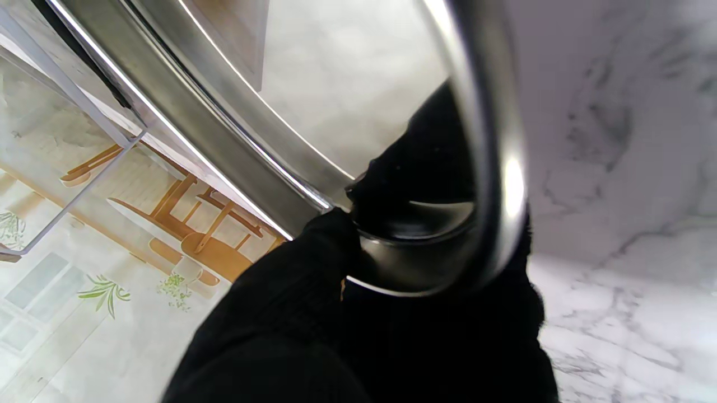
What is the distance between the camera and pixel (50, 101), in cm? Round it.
About 61 cm from the camera.
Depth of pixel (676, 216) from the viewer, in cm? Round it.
The depth is 8 cm.
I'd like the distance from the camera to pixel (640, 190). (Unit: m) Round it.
It's roughly 0.08 m from the lens.
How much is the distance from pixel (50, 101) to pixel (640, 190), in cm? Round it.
Best guess: 89 cm.
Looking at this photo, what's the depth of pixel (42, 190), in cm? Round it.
It's roughly 55 cm from the lens.
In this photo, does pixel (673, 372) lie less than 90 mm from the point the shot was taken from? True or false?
false
